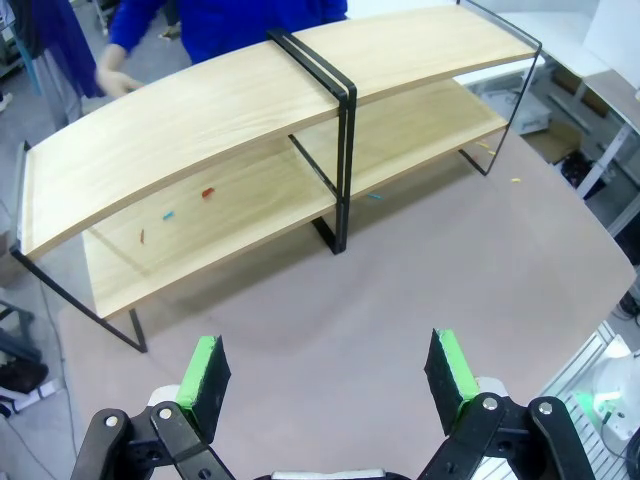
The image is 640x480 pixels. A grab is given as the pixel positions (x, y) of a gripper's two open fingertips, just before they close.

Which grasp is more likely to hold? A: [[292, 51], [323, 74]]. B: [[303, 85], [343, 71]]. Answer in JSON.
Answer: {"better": "B", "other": "too_narrow"}

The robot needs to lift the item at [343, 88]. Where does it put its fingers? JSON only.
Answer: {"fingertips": [[287, 75], [330, 55]]}

